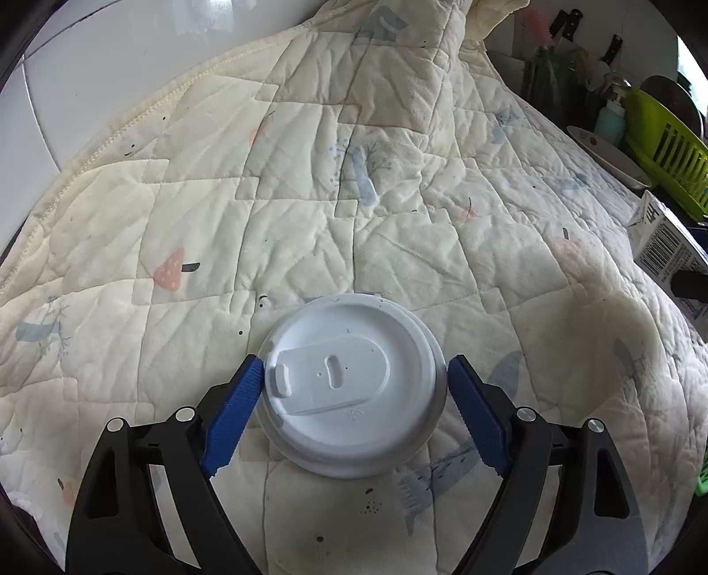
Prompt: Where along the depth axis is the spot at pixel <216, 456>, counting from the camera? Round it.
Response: Close to 6cm.

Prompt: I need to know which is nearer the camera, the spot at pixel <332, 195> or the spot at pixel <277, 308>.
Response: The closer one is the spot at pixel <277, 308>.

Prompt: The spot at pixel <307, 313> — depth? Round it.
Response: It's about 13cm away.

